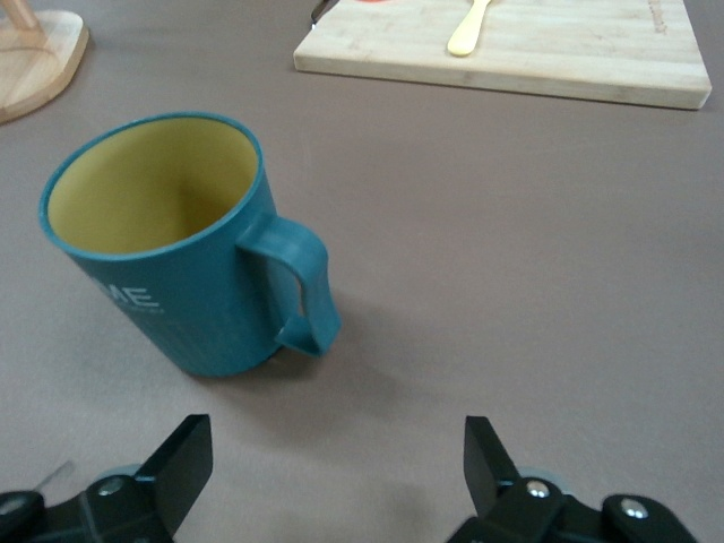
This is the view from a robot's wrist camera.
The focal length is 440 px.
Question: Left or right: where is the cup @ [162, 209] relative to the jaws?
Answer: left

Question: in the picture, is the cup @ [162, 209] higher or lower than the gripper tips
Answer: higher

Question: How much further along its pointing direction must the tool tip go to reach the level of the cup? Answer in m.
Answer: 0.057 m

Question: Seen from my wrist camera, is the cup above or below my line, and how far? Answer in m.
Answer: up: 0.090 m

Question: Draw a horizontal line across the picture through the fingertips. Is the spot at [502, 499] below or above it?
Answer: below

